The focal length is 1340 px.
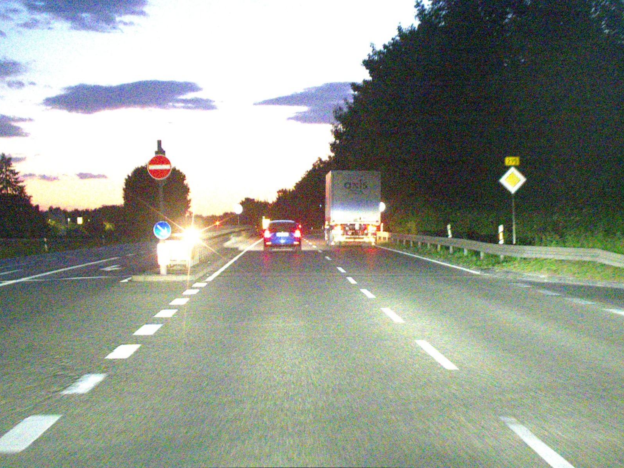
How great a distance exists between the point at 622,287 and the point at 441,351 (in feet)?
47.5

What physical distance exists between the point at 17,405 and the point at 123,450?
2588 mm

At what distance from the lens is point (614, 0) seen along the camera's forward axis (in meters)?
40.1

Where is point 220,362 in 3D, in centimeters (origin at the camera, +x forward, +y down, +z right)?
(1526, 146, -105)

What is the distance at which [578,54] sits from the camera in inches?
1648

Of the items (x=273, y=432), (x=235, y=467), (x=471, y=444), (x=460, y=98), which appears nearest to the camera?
(x=235, y=467)

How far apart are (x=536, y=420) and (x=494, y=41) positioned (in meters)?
47.7

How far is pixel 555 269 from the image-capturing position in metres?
33.5

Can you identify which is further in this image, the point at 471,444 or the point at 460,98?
the point at 460,98

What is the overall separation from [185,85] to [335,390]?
20.4 metres

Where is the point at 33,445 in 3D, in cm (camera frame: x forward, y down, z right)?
(955, 151, -199)

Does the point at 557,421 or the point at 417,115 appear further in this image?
the point at 417,115

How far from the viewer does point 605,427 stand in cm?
1040

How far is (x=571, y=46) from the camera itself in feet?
130

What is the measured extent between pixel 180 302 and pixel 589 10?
18.5 metres

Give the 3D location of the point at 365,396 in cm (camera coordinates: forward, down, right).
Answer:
(1227, 148, 49)

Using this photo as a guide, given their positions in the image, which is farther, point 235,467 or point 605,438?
point 605,438

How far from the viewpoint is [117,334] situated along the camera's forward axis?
749 inches

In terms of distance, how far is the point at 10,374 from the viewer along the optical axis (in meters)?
14.0

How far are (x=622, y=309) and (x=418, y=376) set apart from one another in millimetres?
11278

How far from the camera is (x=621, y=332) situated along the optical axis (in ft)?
63.2

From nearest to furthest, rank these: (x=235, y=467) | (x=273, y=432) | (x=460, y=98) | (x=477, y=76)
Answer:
(x=235, y=467)
(x=273, y=432)
(x=477, y=76)
(x=460, y=98)

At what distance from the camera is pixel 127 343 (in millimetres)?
17537
